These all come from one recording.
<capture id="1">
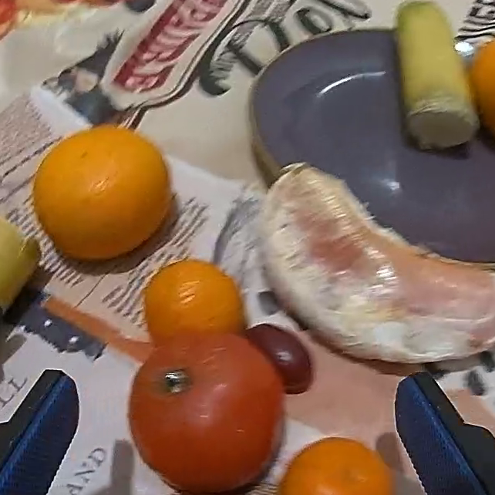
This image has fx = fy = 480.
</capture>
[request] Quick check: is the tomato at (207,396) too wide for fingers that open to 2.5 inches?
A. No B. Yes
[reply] A. No
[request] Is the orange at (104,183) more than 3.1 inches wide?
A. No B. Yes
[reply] A. No
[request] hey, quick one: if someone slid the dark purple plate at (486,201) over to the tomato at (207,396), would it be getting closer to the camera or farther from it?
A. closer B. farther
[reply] A. closer
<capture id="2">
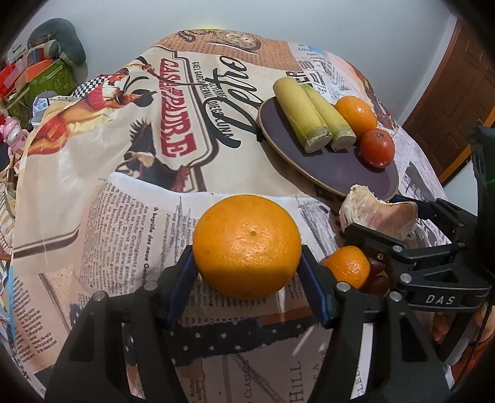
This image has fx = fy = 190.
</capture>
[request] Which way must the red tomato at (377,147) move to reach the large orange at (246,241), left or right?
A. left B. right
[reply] A. left
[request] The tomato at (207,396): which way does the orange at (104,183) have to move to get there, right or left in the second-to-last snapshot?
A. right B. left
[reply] A. right
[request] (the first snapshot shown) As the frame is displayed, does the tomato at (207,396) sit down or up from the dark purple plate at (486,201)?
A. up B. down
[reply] B. down
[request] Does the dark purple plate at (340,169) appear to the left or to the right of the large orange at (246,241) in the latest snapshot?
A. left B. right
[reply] B. right
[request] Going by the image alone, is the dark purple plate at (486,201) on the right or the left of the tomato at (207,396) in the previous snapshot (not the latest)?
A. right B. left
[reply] A. right
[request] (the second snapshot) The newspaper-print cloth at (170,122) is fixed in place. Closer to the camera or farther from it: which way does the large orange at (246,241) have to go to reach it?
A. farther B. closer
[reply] A. farther
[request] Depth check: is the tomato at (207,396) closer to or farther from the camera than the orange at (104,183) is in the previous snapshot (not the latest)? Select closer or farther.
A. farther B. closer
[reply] B. closer
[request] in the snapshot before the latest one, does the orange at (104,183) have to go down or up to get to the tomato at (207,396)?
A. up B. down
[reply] B. down
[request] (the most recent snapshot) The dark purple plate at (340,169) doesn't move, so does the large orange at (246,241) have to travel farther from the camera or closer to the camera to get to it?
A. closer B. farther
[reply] B. farther
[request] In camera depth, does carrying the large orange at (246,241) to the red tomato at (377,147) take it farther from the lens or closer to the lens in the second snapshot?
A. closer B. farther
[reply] B. farther
